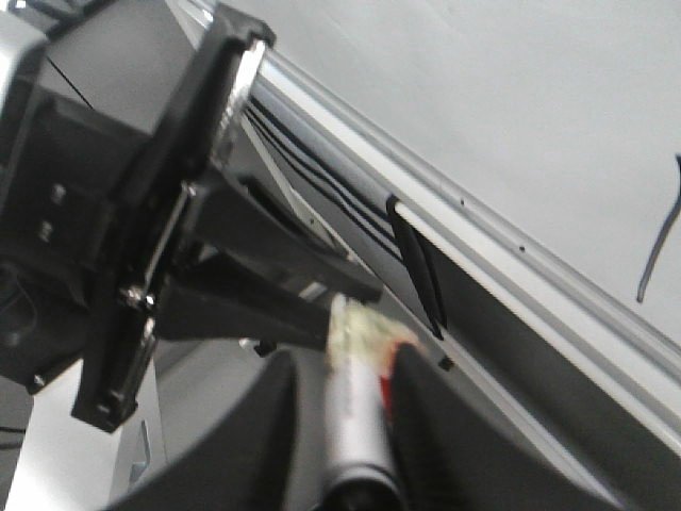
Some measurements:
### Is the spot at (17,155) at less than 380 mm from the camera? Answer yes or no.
Yes.

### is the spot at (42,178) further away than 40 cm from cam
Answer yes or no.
No.

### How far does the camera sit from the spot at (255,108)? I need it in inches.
27.7 in.

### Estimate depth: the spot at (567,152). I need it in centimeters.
21.0 cm.

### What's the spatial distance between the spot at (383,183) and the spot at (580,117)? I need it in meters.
0.259 m.

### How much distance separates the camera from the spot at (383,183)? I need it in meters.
0.444 m.

